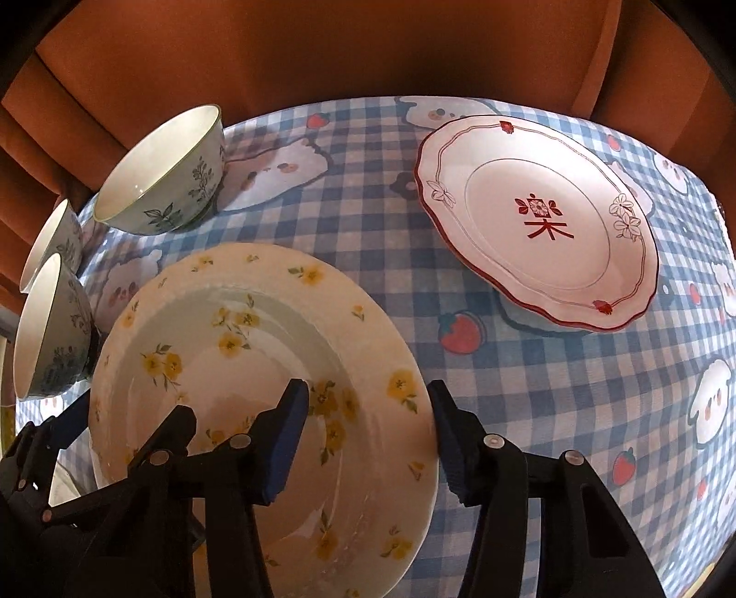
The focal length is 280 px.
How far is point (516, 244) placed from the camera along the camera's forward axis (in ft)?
0.498

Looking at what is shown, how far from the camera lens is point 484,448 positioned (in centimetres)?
7.2

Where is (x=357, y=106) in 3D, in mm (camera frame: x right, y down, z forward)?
(-8, -207, 224)

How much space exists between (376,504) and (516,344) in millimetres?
106

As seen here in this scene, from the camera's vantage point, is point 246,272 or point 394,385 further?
point 246,272

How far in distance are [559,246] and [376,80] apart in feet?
0.763

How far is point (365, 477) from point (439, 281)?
10.8 cm

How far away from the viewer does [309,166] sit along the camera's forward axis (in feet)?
0.664

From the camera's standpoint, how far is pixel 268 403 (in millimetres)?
129

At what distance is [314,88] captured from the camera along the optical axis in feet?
0.719

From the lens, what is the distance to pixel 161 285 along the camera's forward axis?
13.2 centimetres

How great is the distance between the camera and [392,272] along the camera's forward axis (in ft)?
0.521

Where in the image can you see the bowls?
[51, 239]

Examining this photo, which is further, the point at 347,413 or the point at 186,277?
the point at 186,277

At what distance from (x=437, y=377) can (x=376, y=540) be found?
82 mm

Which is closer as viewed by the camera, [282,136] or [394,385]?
[394,385]

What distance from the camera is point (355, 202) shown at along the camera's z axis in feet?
0.595

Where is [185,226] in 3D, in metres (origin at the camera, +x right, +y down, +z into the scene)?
(-0.154, -0.076, 0.197)
